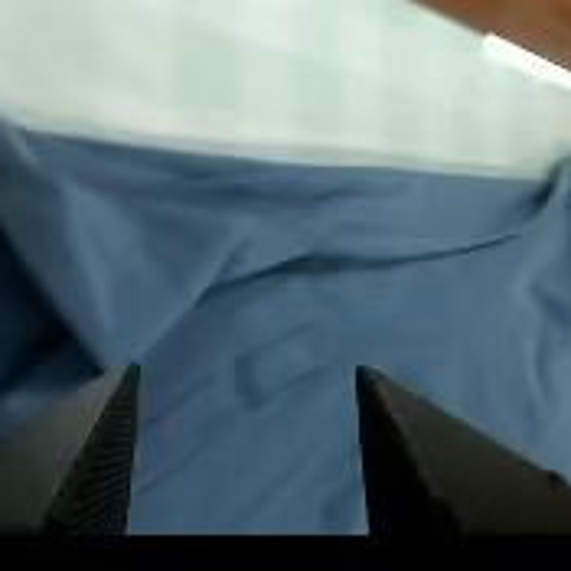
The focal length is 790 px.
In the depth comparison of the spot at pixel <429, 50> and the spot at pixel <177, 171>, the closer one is the spot at pixel <177, 171>.
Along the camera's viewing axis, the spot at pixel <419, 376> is 48 cm out.
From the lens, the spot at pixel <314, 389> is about 41 cm away.
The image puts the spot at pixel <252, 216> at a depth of 37 cm.
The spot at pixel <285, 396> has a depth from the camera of 40 cm.
